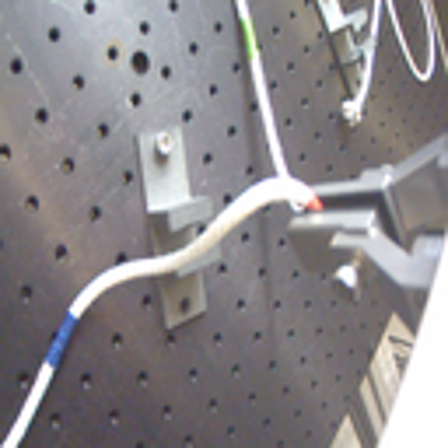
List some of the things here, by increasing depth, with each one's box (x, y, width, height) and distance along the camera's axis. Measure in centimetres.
gray metal bracket: [136, 126, 84, 203], 18.3 cm
gray metal bracket: [315, 0, 56, 98], 29.6 cm

